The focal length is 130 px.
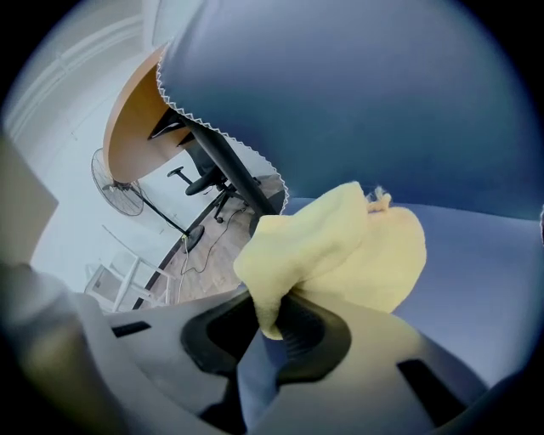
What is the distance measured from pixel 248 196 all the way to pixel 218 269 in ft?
2.11

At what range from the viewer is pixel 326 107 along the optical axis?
68 millimetres

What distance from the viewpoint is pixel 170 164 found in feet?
4.01

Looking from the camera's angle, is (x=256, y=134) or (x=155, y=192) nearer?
(x=256, y=134)

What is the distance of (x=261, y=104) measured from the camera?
0.267 ft

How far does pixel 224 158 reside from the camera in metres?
0.38

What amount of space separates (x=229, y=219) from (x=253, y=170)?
0.73 meters

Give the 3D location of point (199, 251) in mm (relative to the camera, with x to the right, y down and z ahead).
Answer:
(-713, 280, 1154)

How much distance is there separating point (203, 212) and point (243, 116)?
5.865 ft

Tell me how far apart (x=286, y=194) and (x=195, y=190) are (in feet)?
3.74

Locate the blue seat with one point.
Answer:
[475,263]

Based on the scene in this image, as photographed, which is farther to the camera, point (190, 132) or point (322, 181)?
point (190, 132)

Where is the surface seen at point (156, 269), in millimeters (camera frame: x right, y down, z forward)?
(-1085, 445, 932)

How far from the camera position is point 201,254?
3.583 ft

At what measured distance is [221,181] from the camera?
1.21 metres

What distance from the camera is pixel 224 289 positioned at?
27.79 inches

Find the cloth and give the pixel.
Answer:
(341, 254)

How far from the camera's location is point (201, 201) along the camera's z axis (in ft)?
5.29
